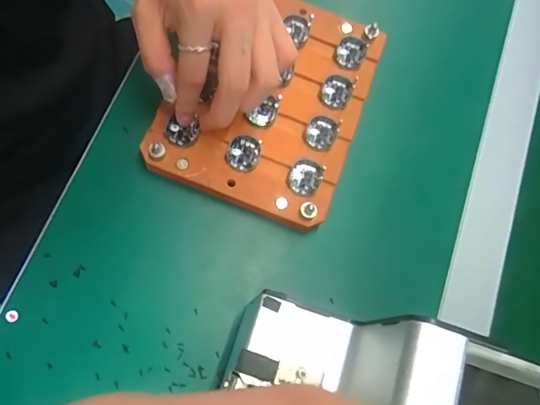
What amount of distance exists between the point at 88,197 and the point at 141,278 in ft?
0.246

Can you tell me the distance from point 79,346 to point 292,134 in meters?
0.225

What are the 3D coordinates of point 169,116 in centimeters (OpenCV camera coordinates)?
(-7.8, -6.6, 33.3)

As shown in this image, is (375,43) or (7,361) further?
(375,43)

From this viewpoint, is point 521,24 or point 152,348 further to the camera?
point 521,24

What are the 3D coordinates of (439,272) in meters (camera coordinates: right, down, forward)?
(0.132, 0.055, 0.357)

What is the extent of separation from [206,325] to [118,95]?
0.645ft

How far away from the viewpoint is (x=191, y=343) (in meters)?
0.300

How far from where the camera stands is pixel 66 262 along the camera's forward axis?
0.302 m

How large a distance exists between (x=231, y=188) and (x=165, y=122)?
7.3 cm

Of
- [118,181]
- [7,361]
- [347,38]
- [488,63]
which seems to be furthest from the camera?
[488,63]

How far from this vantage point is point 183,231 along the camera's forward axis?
0.329 metres

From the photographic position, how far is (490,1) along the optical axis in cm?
46.0

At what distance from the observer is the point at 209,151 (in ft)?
1.105

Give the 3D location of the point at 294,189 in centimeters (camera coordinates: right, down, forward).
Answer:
(1.8, -1.0, 33.7)

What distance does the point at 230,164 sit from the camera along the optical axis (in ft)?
1.098

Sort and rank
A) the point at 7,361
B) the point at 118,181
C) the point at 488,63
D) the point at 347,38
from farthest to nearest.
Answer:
1. the point at 488,63
2. the point at 347,38
3. the point at 118,181
4. the point at 7,361

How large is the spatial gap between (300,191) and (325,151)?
0.040m

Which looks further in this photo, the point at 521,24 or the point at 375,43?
the point at 521,24

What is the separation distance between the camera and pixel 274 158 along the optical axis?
1.138 ft

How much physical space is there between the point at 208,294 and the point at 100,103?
28.9cm

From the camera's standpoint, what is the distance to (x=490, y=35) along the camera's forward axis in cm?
44.5

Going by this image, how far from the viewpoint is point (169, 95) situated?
311 mm
